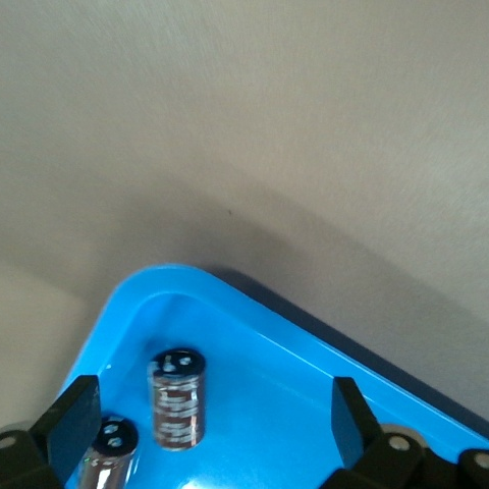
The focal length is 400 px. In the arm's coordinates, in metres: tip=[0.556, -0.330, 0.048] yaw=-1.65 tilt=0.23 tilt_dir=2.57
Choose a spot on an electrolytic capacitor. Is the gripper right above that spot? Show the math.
Electrolytic capacitor: pixel (177, 376)
Spot straight below the gripper: (231, 338)
Offset right in the picture ≈ -0.023 m
Offset up in the picture ≈ -0.008 m
Picture right, in the arm's axes = (cos(yaw), sin(yaw)) = (cos(-1.65), sin(-1.65)) = (-0.079, -0.997)
Picture up, in the arm's axes = (-sin(yaw), cos(yaw)) = (0.997, -0.079)
Move = offset right × picture right + offset up × picture up = -0.023 × (-0.079, -0.997) + (-0.008) × (0.997, -0.079) = (-0.006, 0.024) m
New position = tip + move = (0.556, -0.330) + (-0.006, 0.024) = (0.550, -0.306) m
Length of the move = √((-0.006)² + 0.024²) = 0.025 m
Lined up (within 0.02 m)? 0.025 ≥ 0.02, so no
